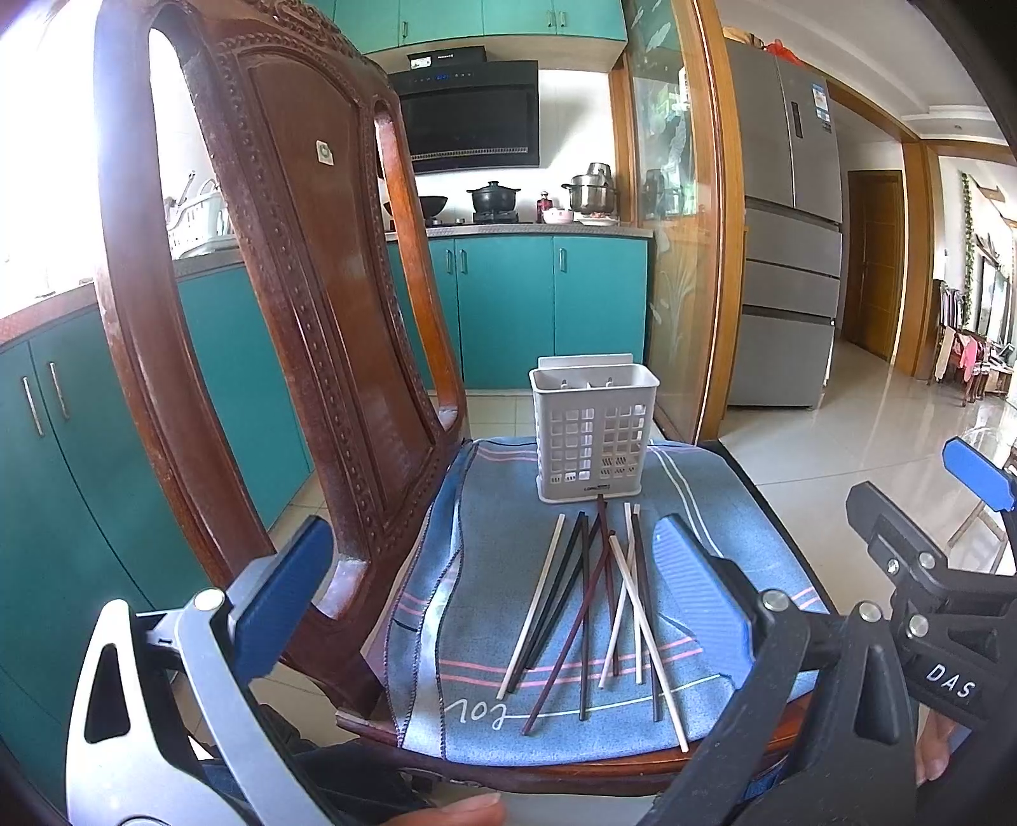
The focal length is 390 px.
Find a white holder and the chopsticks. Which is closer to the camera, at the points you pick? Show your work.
White holder: pixel (595, 436), depth ≈ 45.0 cm
Chopsticks: pixel (585, 611), depth ≈ 31.8 cm
Depths: 31.8 < 45.0
Closer to the camera: chopsticks
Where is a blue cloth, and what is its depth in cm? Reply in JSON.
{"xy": [731, 509], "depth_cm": 41.5}
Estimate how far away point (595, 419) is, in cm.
43.9
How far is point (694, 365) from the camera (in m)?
1.21
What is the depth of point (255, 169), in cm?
18.5
